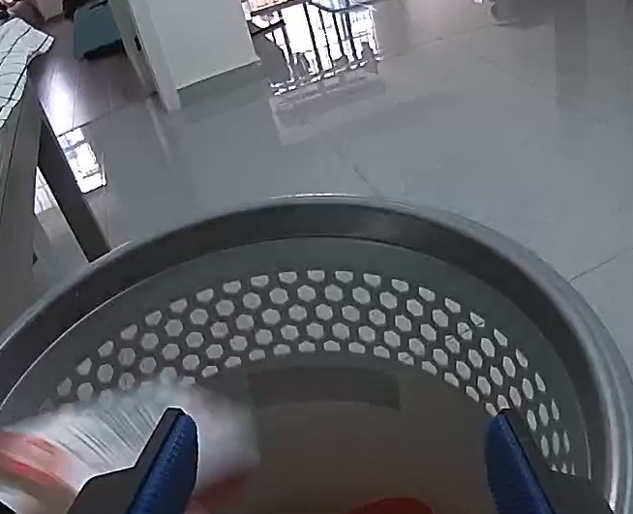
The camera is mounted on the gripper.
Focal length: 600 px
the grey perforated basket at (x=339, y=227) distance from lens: 11in.
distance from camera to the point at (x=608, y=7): 97in.
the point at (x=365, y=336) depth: 12in.
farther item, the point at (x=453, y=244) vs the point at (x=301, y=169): The point at (x=301, y=169).
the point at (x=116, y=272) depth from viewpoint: 11in.
